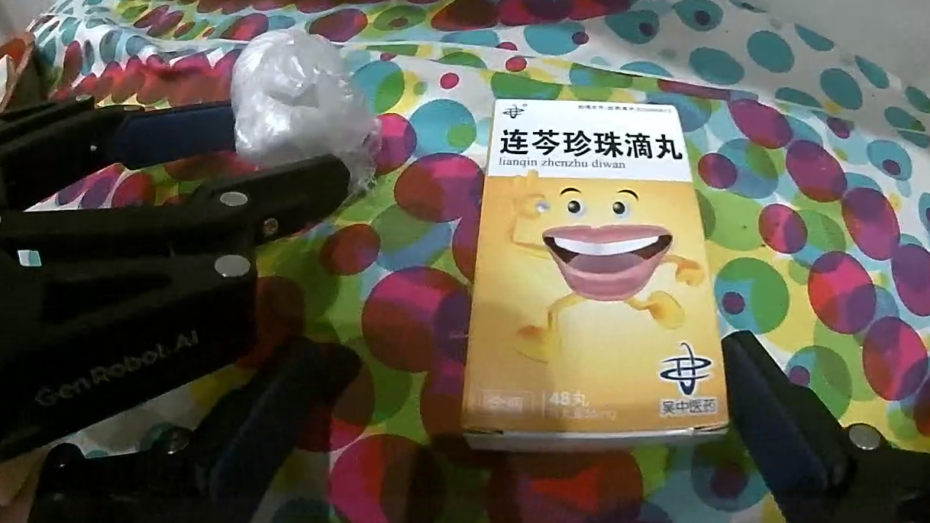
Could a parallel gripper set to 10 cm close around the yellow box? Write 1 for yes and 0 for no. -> 1
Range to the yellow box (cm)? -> about 8.6 cm
